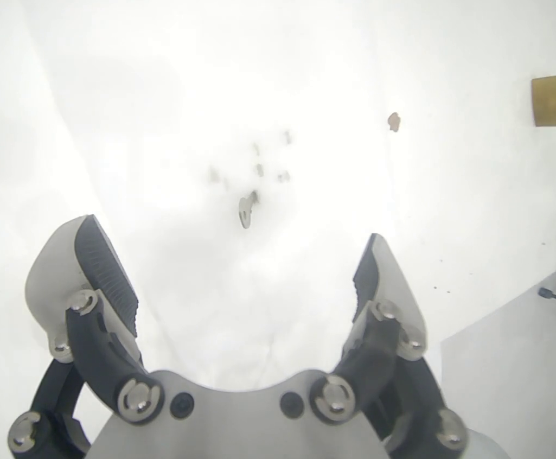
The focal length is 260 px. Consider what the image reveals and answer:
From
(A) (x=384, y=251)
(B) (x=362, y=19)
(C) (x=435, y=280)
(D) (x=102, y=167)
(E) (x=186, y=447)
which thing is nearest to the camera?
(E) (x=186, y=447)

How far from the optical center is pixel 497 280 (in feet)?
0.997

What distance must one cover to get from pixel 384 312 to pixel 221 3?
18.2 cm

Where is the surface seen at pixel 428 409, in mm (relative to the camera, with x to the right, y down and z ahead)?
(41, 50, 74)

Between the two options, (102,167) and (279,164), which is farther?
(279,164)

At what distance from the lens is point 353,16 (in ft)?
0.562

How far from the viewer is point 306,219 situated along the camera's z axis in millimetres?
202

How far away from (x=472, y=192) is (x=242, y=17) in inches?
9.67

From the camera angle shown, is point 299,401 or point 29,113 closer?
point 299,401

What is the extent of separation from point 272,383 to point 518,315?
1703 mm

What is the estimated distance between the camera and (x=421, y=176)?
22.9cm

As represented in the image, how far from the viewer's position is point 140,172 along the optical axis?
0.499 ft

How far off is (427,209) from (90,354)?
0.851ft

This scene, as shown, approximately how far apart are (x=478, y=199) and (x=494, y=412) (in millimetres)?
2099

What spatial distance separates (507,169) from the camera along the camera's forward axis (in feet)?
0.861

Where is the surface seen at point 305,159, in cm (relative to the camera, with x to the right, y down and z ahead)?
(1.9, -5.0, 18.8)

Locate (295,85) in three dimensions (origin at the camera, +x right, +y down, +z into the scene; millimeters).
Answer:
(12, -95, 170)

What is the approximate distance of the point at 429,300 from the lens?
276mm

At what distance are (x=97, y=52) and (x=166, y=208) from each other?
0.315 ft

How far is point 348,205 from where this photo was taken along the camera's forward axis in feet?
0.694

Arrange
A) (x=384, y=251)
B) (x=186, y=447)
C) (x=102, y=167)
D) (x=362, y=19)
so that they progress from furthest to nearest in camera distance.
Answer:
1. (x=362, y=19)
2. (x=102, y=167)
3. (x=384, y=251)
4. (x=186, y=447)

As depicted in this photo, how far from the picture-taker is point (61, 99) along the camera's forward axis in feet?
0.413
